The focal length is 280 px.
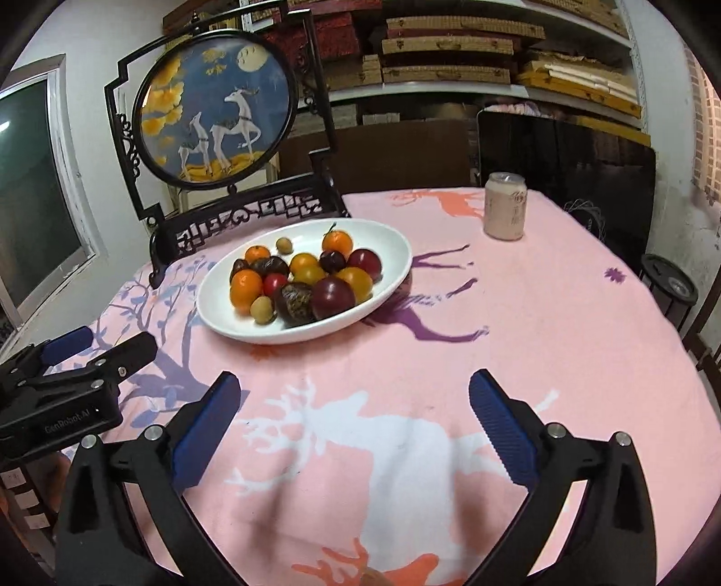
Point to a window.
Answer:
[31,180]

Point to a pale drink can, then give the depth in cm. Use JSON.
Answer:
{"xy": [504, 205], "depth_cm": 33.0}

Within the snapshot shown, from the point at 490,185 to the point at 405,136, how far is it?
80.5 centimetres

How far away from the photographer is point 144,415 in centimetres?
19.1

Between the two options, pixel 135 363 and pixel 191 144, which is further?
pixel 191 144

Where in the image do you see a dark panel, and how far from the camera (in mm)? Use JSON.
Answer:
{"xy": [568, 167], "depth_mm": 805}

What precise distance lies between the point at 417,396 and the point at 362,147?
1092 mm

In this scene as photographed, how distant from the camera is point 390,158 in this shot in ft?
3.43

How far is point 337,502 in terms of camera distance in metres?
0.14

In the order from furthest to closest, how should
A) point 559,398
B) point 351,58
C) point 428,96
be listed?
point 428,96, point 351,58, point 559,398

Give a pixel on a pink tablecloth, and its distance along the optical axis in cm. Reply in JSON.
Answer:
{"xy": [518, 325], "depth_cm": 22.6}

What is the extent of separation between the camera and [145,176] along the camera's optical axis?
1.04 metres

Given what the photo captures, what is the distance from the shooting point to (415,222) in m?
0.44

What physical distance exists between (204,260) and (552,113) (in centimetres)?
144.4

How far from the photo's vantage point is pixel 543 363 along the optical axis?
18.6 cm

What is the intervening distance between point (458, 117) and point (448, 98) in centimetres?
9.6

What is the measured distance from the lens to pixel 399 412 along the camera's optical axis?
18.4 centimetres

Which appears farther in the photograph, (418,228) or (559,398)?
(418,228)

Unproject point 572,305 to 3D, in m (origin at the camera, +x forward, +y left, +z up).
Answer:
(0.228, -0.229, -0.012)

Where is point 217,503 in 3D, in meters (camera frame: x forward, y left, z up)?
(0.132, 0.096, -0.144)

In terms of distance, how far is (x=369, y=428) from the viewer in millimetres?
177
